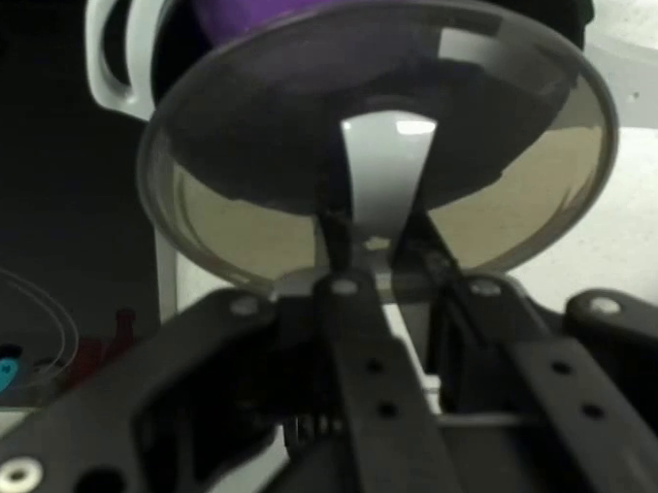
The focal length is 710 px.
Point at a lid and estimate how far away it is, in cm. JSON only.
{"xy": [402, 103], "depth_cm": 14.5}
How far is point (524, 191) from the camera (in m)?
0.166
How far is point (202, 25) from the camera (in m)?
0.182
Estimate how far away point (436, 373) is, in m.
0.134
